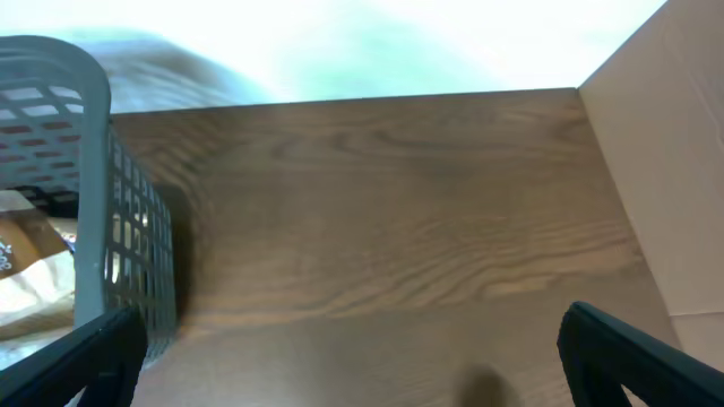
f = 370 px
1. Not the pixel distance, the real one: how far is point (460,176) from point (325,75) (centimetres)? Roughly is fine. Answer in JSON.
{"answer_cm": 27}
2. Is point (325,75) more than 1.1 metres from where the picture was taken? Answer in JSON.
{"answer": false}
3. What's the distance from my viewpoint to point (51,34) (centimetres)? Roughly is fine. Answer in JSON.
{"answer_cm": 44}
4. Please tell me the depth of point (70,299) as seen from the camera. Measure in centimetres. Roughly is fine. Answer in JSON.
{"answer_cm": 38}
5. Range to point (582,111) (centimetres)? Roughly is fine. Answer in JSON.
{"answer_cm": 66}
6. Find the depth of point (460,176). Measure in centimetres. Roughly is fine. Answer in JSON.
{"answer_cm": 60}
